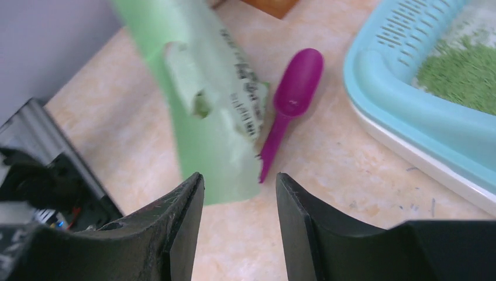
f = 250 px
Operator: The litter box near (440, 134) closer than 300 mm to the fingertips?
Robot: Yes
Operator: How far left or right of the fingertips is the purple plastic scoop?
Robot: 79 mm right
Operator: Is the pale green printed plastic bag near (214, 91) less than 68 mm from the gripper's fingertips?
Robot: No
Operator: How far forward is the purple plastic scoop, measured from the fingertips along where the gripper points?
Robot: Approximately 242 mm
